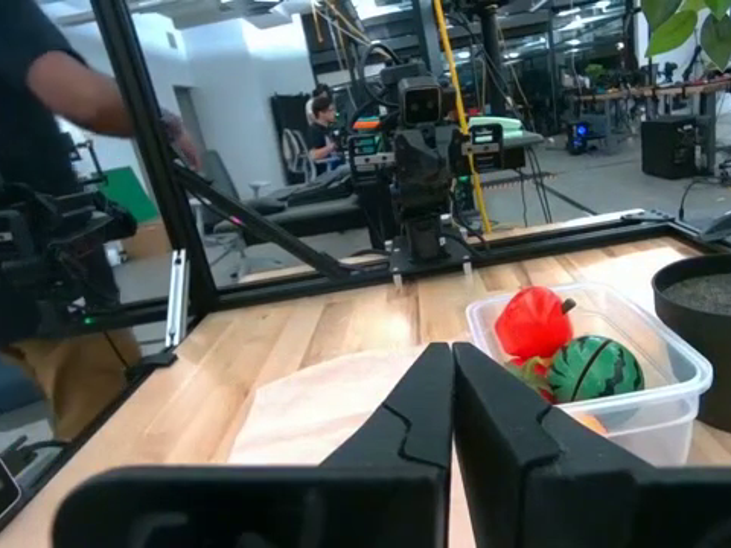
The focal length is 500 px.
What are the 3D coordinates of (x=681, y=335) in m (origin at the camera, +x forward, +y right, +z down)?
(0.317, 0.215, 0.042)

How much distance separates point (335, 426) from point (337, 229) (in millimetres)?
767

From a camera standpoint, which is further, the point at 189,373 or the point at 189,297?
the point at 189,297

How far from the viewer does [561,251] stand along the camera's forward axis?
0.743 m

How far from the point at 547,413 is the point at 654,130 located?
16.380ft

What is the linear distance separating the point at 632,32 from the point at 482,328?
5370mm

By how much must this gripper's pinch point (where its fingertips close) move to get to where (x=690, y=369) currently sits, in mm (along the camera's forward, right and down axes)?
(159, 167, 35)

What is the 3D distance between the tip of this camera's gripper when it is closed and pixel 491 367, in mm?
19

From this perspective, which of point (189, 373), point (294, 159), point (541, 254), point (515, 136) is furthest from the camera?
point (294, 159)

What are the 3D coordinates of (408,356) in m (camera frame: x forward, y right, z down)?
(0.527, 0.047, 0.089)

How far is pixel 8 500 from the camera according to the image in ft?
1.360

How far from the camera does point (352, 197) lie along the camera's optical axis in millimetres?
1186

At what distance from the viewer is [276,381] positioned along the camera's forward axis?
545mm

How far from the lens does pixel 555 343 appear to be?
354 mm

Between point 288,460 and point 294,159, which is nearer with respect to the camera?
point 288,460

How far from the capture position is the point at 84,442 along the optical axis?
1.668 ft

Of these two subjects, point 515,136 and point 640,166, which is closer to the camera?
point 515,136

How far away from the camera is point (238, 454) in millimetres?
430

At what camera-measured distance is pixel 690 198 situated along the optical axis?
3.576 metres

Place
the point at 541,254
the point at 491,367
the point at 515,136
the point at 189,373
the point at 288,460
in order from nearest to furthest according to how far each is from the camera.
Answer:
the point at 491,367, the point at 288,460, the point at 189,373, the point at 541,254, the point at 515,136

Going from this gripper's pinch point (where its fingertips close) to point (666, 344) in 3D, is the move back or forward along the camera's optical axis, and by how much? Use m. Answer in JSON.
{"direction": "forward", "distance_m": 0.194}

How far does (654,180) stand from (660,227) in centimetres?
394.0

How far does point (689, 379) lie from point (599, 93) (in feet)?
17.280

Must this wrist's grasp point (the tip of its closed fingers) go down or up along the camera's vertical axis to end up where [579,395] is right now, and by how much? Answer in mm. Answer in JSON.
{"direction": "down", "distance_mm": 59}

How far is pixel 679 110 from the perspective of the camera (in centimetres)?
446.0

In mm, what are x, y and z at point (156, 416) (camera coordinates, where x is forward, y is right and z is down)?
(526, -214, 147)

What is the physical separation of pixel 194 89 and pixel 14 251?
14.583ft
